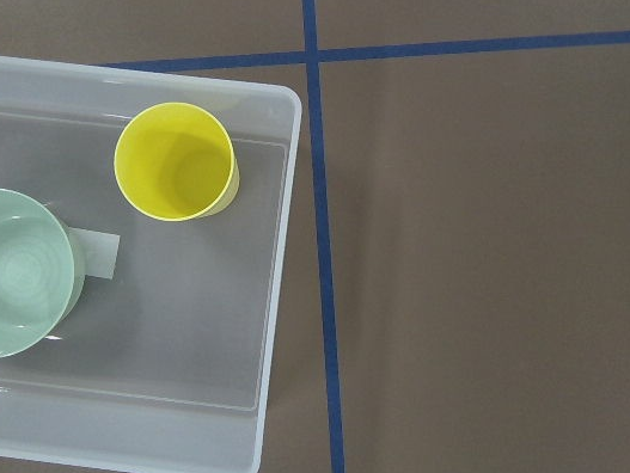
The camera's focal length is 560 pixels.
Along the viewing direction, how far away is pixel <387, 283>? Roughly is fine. about 0.43 meters
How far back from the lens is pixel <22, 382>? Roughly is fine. about 0.44 meters
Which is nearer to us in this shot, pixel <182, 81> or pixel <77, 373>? pixel <182, 81>
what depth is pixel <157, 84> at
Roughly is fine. about 0.35 meters
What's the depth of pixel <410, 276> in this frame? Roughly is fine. about 0.43 meters
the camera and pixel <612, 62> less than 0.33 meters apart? no
